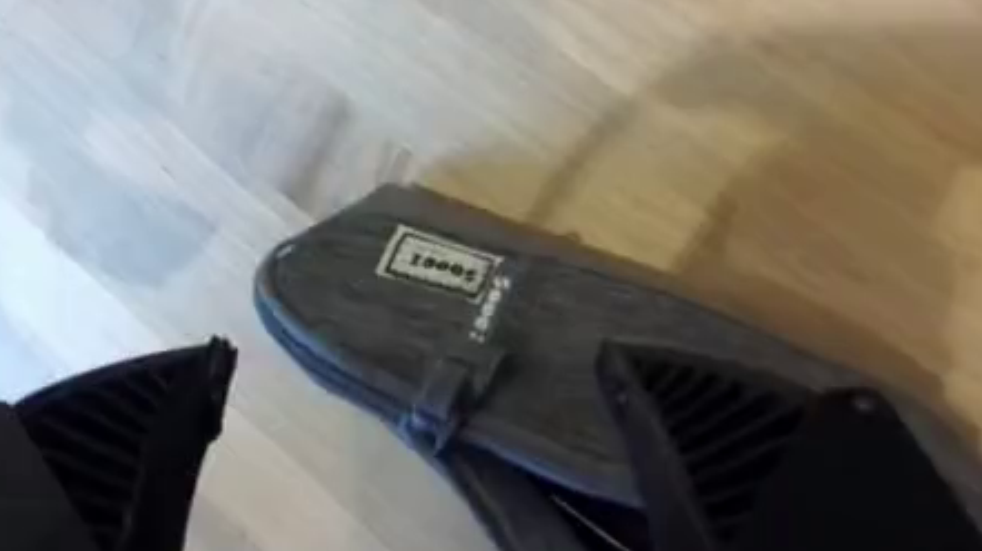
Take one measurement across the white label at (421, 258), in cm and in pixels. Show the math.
Real size: about 3.4 cm
Opposite edges: (386, 248), (486, 279)
Apparent size = sqrt((486 - 386)^2 + (279 - 248)^2) = 105 px
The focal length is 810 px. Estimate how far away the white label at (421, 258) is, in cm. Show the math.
Depth = focal length * real size / apparent size = 810 * 3.4 / 105 = 26.2 cm
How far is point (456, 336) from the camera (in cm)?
23.3
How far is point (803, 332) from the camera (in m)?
0.263
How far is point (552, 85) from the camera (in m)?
0.282
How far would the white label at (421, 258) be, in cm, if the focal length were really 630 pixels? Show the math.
Depth = focal length * real size / apparent size = 630 * 3.4 / 105 = 20.4 cm
